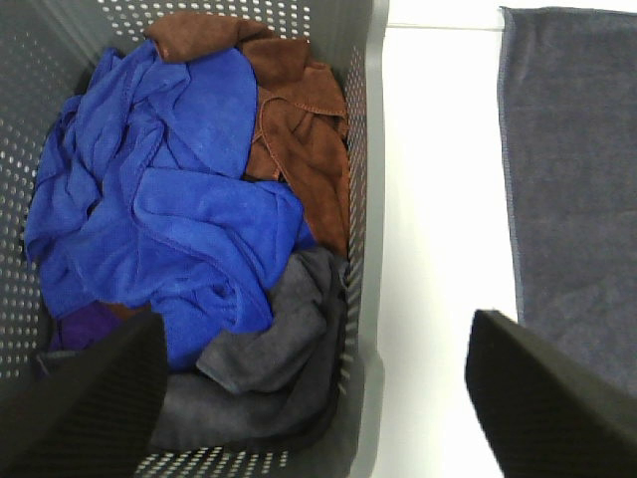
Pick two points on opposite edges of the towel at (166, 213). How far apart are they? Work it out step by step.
Actual span: about 23.0 cm
Edge pixels: (127, 306), (235, 49)
Span in pixels = sqrt((235 - 127)^2 + (306 - 49)^2) = 279 px
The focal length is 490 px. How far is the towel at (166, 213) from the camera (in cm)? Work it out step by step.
Depth = focal length * actual span / span in pixels = 490 * 23.0 / 279 = 40.4 cm
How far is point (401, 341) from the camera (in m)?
0.431
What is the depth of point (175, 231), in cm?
38.6
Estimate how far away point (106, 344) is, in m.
0.098
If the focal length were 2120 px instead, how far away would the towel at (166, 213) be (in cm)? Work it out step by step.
Depth = focal length * actual span / span in pixels = 2120 * 23.0 / 279 = 174.8 cm
